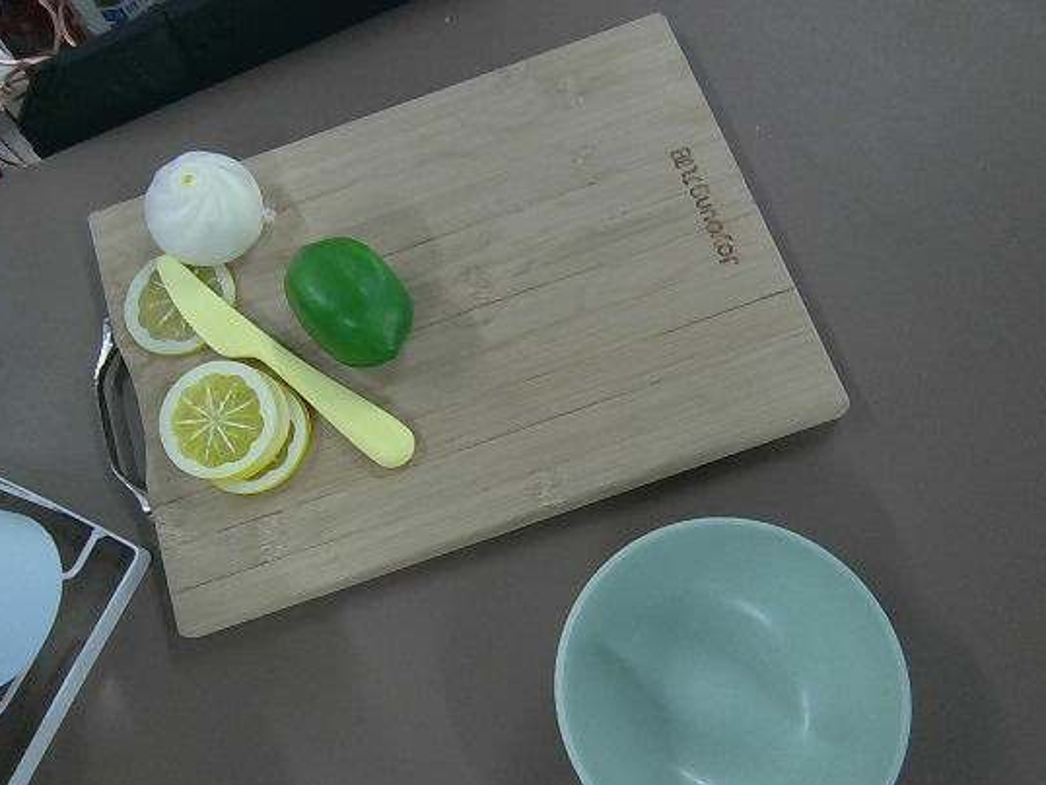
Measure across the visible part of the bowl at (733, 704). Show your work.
Real size ≈ 13.2 cm
Edge pixels: (557, 698), (908, 698)
Size in pixels = 908 − 557 = 351 px
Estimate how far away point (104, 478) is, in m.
0.461
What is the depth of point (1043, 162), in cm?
44.8
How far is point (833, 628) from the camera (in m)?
0.370
